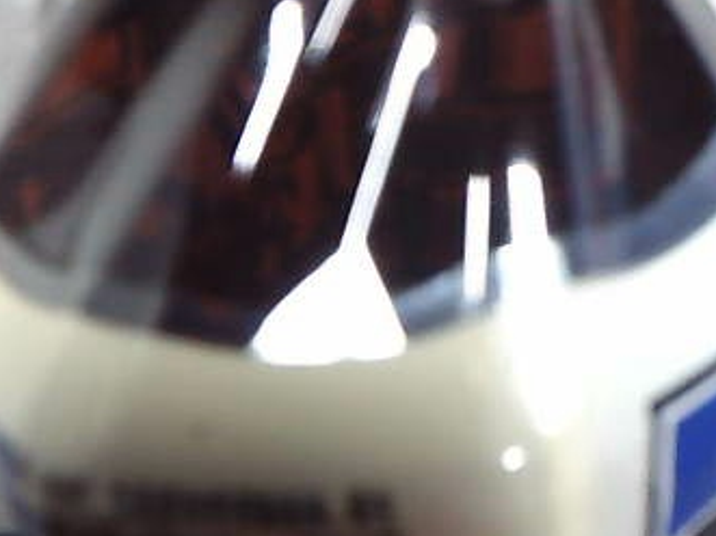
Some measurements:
Please compare the surface at column 122, row 117 and the surface at column 379, row 33 and say which is nearer to the camera.
the surface at column 379, row 33

At which pixel can you see a bottle, and how far away, in m?
column 381, row 329, 0.05 m

need distance the surface at column 169, row 228 to the surface at column 442, row 11
[m]
0.04 m

